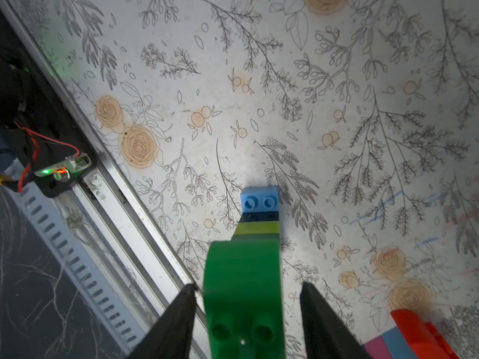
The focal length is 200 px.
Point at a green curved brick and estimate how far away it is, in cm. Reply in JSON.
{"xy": [242, 277], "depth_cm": 7.9}
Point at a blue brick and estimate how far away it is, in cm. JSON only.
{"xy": [260, 198], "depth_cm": 16.6}
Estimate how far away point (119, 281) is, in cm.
22.7
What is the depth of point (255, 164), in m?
0.184
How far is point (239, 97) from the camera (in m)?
0.175
